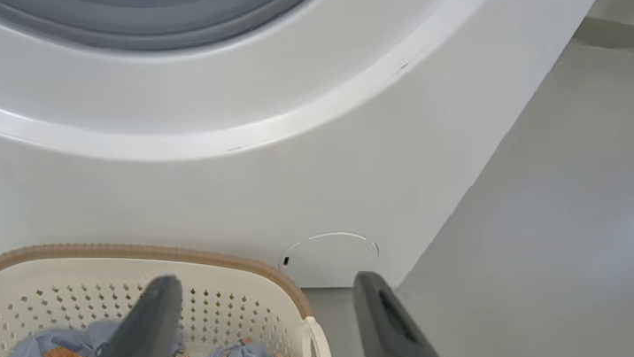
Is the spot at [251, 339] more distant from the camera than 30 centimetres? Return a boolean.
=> True
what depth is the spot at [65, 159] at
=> 30.1 centimetres
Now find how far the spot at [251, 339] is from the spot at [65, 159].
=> 23.3 centimetres
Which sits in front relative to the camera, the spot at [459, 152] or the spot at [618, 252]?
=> The spot at [459, 152]
